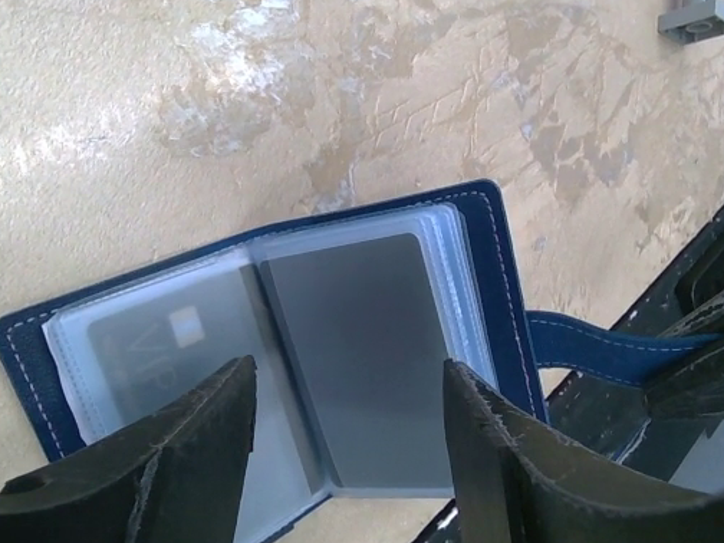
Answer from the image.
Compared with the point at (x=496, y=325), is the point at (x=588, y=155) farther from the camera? Yes
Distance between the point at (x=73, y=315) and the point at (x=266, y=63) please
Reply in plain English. I get 10 cm.
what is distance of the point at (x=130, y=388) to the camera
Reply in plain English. Approximately 16 cm.
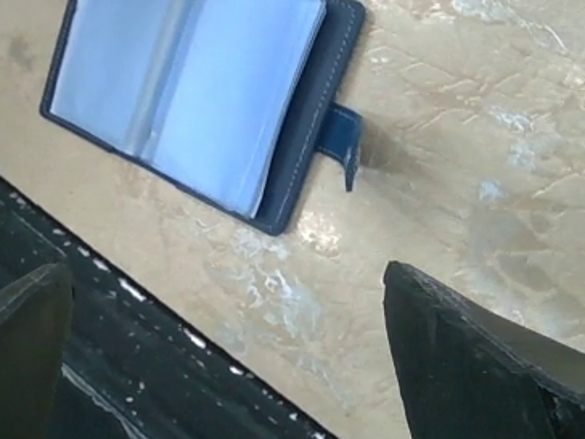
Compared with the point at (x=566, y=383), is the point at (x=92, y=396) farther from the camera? Yes
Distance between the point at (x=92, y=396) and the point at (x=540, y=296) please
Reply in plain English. I get 22 cm.
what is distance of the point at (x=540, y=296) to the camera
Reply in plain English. Approximately 24 cm.
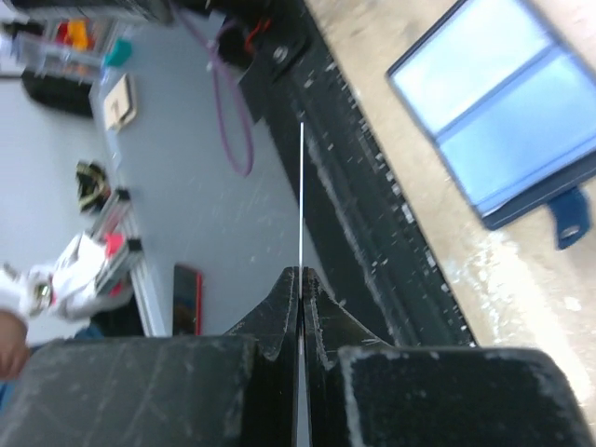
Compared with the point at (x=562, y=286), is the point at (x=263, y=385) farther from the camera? No
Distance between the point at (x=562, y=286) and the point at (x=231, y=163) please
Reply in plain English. I get 38 cm.
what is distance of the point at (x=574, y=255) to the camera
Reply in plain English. Approximately 23 cm.
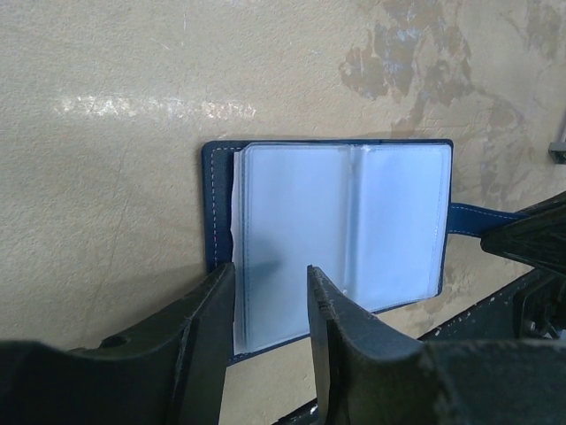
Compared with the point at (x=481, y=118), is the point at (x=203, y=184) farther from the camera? No
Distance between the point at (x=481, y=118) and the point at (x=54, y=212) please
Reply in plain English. I get 28 cm.
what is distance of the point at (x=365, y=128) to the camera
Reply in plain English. Approximately 19 cm.
